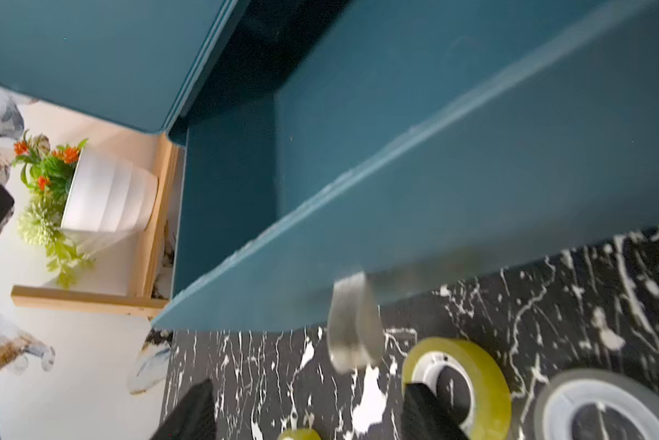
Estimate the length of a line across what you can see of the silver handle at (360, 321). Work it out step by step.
Physical size ≈ 1.5 cm
Edges: (326, 329), (380, 317)
Size in pixels = √((380 - 326)² + (329 - 317)²) = 55 px
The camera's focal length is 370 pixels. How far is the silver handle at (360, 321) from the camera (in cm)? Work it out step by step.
Distance = focal length · physical size / size in pixels = 370 · 1.5 / 55 = 10.1 cm
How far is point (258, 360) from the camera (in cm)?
36.0
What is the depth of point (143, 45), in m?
0.144
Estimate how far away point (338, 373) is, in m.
0.263
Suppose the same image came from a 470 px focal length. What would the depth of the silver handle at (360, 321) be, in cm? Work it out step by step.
Distance = focal length · physical size / size in pixels = 470 · 1.5 / 55 = 12.8 cm
